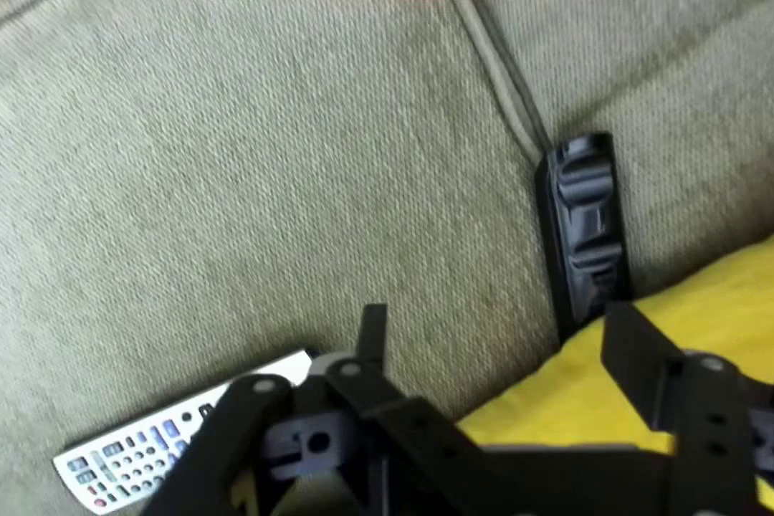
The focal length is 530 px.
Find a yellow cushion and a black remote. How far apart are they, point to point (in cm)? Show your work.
Yellow cushion: pixel (765, 302), depth ~ 25.2 cm
Black remote: pixel (586, 228), depth ~ 29.1 cm
Difference in the image plane ~ 8.1 cm
Depth difference = 29.1 - 25.2 = 3.9 cm
Distance = sqrt(difference in the image plane**2 + depth difference**2) = sqrt(8.1**2 + 3.9**2) = 9.0 cm
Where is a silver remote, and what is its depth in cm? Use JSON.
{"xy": [135, 455], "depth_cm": 33.3}
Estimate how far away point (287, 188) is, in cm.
29.9
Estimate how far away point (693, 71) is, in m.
0.283
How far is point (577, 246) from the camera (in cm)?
29.4
